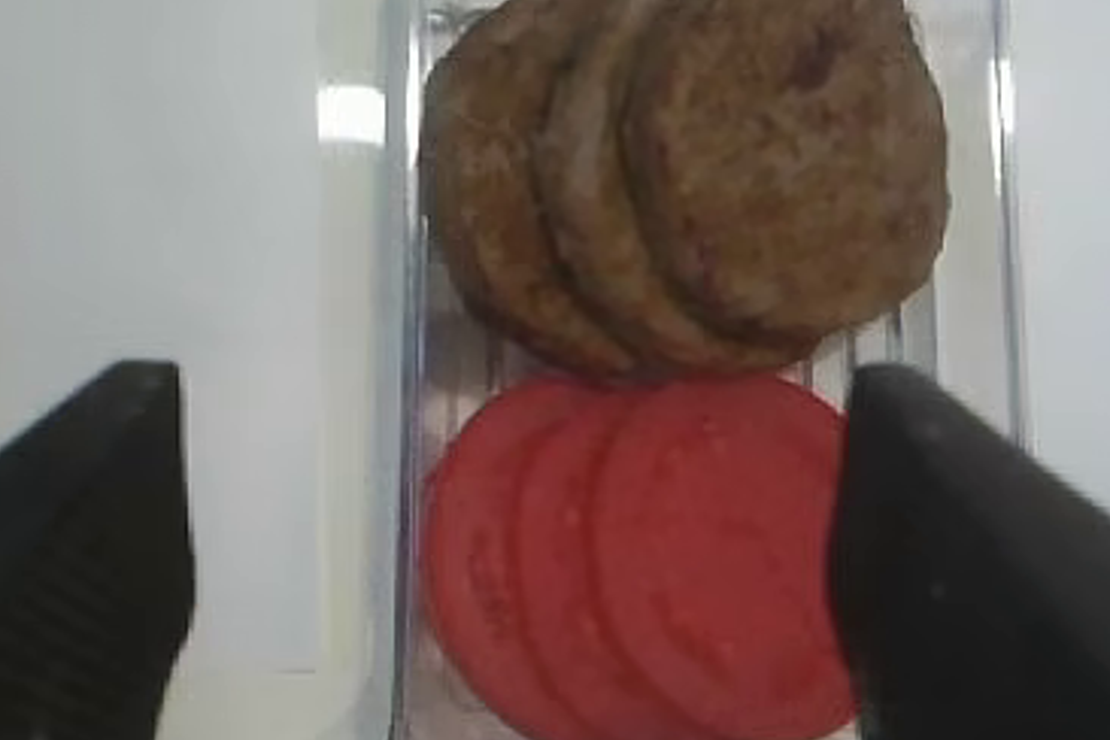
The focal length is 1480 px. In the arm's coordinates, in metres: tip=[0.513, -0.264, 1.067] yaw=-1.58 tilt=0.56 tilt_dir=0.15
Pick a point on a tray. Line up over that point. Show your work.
Tray: pixel (80, 4)
Where the gripper would land: (597, 449)
Offset right in the image ≈ -0.135 m
Offset up in the image ≈ 0.113 m
Image right, in the arm's axes = (cos(yaw), sin(yaw)) = (cos(-1.58), sin(-1.58)) = (-0.009, -1.000)
Image up, in the arm's axes = (-sin(yaw), cos(yaw)) = (1.000, -0.009)
Move = offset right × image right + offset up × image up = -0.135 × (-0.009, -1.000) + 0.113 × (1.000, -0.009) = (0.114, 0.134) m
New position = tip + move = (0.513, -0.264) + (0.114, 0.134) = (0.627, -0.130) m
Distance to move = √(0.114² + 0.134²) = 0.176 m
Lined up before moving (within 0.02 m)? 0.176 ≥ 0.02, so no
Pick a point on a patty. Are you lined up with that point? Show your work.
Patty: pixel (783, 116)
Where the gripper would land: (597, 449)
Offset right in the image ≈ 0.041 m
Offset up in the image ≈ 0.073 m
Image right, in the arm's axes = (cos(yaw), sin(yaw)) = (cos(-1.58), sin(-1.58)) = (-0.009, -1.000)
Image up, in the arm's axes = (-sin(yaw), cos(yaw)) = (1.000, -0.009)
Move = offset right × image right + offset up × image up = 0.041 × (-0.009, -1.000) + 0.073 × (1.000, -0.009) = (0.073, -0.042) m
New position = tip + move = (0.513, -0.264) + (0.073, -0.042) = (0.586, -0.306) m
Distance to move = √(0.073² + (-0.042)²) = 0.084 m
Lined up (within 0.02 m)? 0.084 ≥ 0.02, so no
